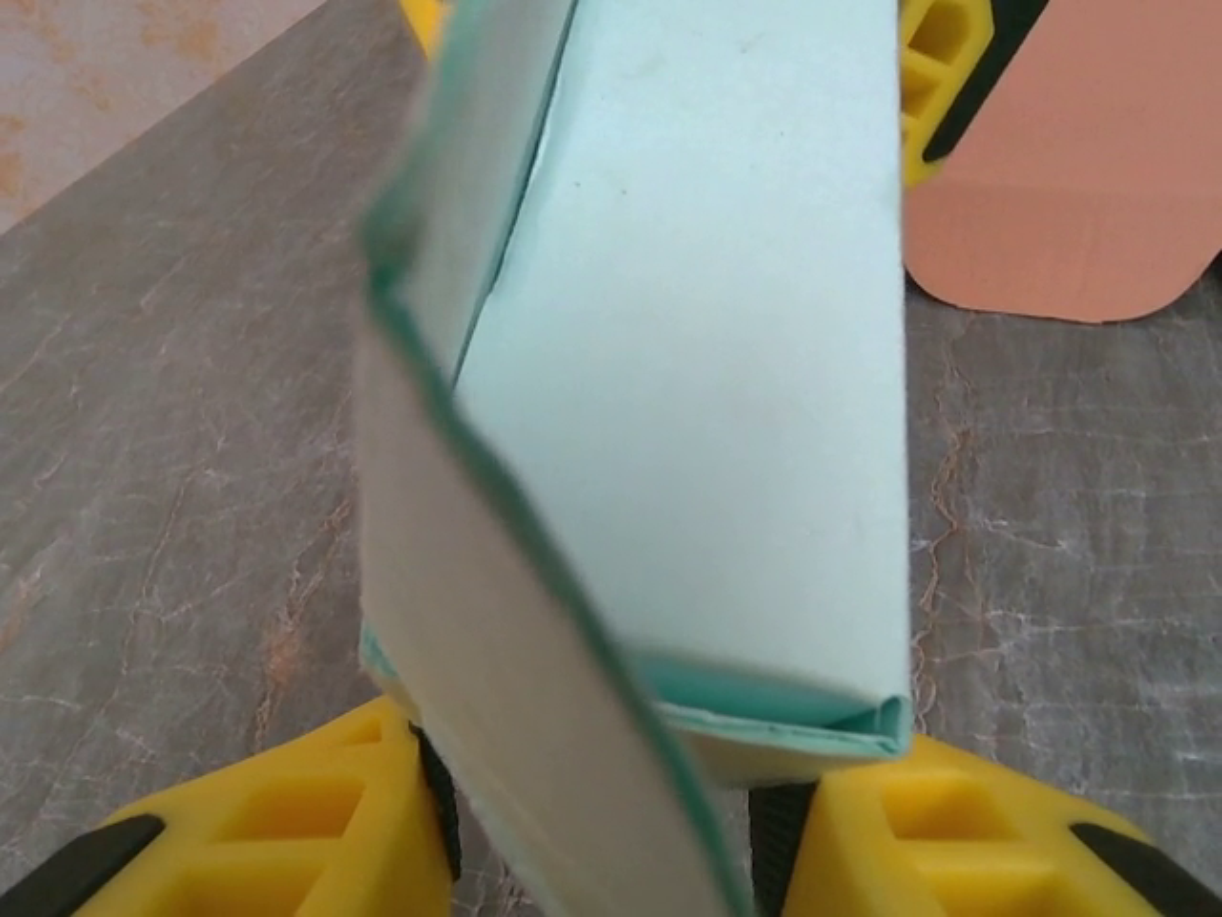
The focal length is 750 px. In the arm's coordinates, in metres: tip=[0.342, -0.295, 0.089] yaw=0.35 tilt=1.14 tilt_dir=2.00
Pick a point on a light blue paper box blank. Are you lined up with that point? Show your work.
Light blue paper box blank: pixel (655, 272)
Where the gripper would land, going straight down: (611, 738)
Error right in the picture ≈ 0.014 m
Error up in the picture ≈ 0.025 m
Picture right, in the arm's axes = (cos(yaw), sin(yaw)) = (cos(0.35), sin(0.35)) = (0.939, 0.343)
Picture up, in the arm's axes = (-sin(yaw), cos(yaw)) = (-0.343, 0.939)
Move = error right × picture right + error up × picture up = 0.014 × (0.939, 0.343) + 0.025 × (-0.343, 0.939) = (0.005, 0.028) m
New position = tip + move = (0.342, -0.295) + (0.005, 0.028) = (0.347, -0.267) m
Distance to move = √(0.005² + 0.028²) = 0.028 m
Lined up (within 0.02 m)? 0.028 ≥ 0.02, so no
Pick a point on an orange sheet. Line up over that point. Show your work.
Orange sheet: pixel (1075, 205)
Where the gripper would land, going straight down: (611, 738)
Error right in the picture ≈ 0.128 m
Error up in the picture ≈ 0.161 m
Picture right, in the arm's axes = (cos(yaw), sin(yaw)) = (cos(0.35), sin(0.35)) = (0.939, 0.343)
Picture up, in the arm's axes = (-sin(yaw), cos(yaw)) = (-0.343, 0.939)
Move = error right × picture right + error up × picture up = 0.128 × (0.939, 0.343) + 0.161 × (-0.343, 0.939) = (0.065, 0.195) m
New position = tip + move = (0.342, -0.295) + (0.065, 0.195) = (0.407, -0.100) m
Distance to move = √(0.065² + 0.195²) = 0.206 m
Lined up before moving (within 0.02 m)? 0.206 ≥ 0.02, so no
